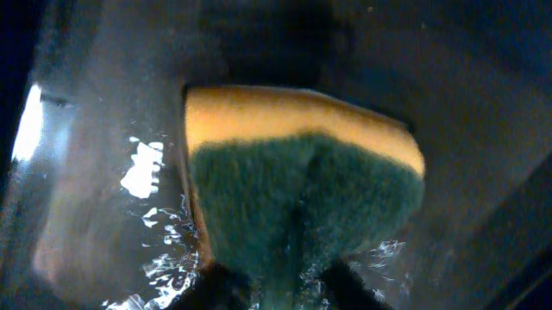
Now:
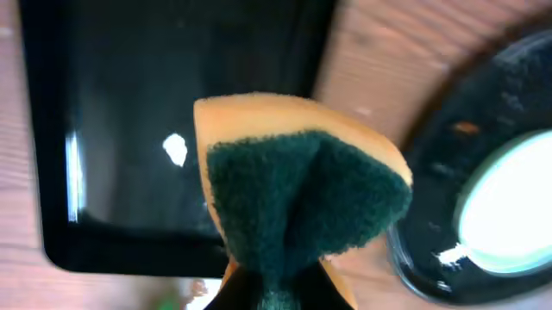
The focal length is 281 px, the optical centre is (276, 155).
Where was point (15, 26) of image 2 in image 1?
out of view
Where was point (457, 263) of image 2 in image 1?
out of view
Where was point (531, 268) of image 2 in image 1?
out of view
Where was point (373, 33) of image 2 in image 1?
out of view
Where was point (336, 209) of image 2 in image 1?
on the gripper
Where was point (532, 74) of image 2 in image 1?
out of view
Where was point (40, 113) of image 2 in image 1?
out of view
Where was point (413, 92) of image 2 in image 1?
out of view
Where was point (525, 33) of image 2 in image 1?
out of view
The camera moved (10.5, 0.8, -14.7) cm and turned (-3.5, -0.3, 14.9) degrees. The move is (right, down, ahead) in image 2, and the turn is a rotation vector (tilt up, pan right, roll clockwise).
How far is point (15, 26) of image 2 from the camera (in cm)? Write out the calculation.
In image 1: out of view, so can't triangulate
Estimated depth ≈ 18.9 cm
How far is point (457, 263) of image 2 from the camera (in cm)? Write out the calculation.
In image 1: out of view, so can't triangulate
Estimated depth ≈ 36.0 cm
